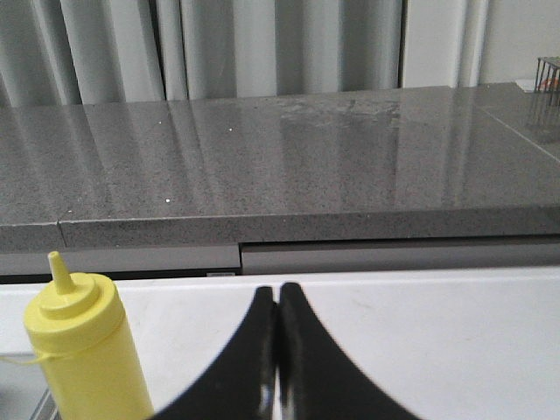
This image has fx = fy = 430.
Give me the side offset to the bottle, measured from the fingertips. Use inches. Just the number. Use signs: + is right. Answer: -5.2
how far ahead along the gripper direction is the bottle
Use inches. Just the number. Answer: 5.2
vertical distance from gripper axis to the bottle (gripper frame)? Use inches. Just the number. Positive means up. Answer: -4.0
